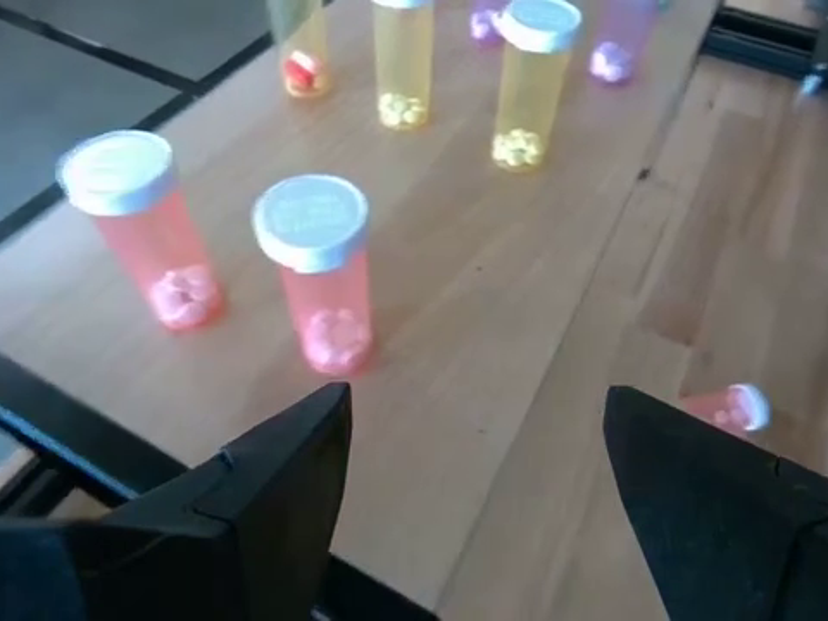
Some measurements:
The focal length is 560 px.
Subtracting the camera distance of the pink medicine bottle near [309, 216] from that of the yellow bottle near [394, 106], is the result positive or negative?
positive

Suppose a lens blur is added that grows stronger with distance from the camera. Which of the pink medicine bottle near [309, 216] or the yellow bottle near [394, 106] would be less blurred?
the pink medicine bottle

